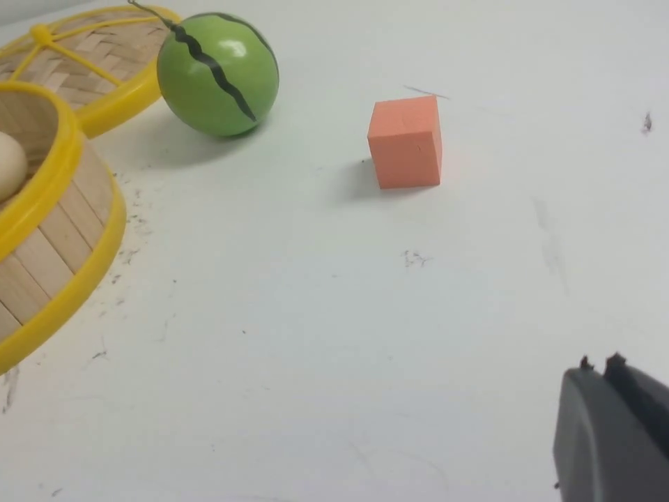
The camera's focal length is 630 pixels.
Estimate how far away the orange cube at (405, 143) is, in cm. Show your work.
Actual size ≈ 4.6 cm
Endpoints: (400, 99), (410, 187)
Apparent size = √((410 − 400)² + (187 − 99)²) = 89 px
Distance = focal length × actual size ÷ apparent size = 630 × 4.6 ÷ 89 = 32.6 cm
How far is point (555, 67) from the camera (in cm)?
38.5
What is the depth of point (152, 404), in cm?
28.1
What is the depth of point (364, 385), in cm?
26.0
